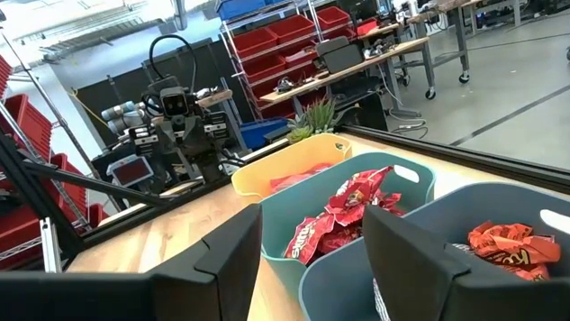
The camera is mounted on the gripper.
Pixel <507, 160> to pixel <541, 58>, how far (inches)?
163.7 inches
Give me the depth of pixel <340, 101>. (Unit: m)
2.630 metres
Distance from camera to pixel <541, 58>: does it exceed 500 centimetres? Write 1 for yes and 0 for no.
0
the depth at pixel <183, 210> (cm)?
69.7 centimetres
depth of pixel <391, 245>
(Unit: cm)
8.4 centimetres
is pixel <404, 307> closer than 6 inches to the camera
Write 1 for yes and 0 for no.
1
